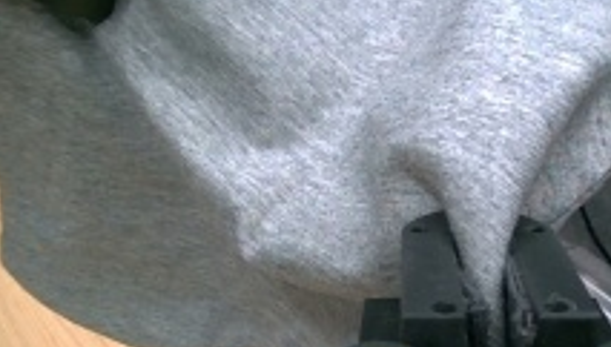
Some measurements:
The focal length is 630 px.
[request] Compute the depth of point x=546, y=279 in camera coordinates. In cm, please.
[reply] 8.2 centimeters
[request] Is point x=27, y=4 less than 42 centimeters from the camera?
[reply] Yep
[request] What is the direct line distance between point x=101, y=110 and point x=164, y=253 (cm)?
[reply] 4.8 centimeters
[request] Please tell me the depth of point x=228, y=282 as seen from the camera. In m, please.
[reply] 0.196 meters
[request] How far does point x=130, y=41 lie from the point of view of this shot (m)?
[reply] 0.176 meters
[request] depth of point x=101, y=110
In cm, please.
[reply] 18.9 centimeters
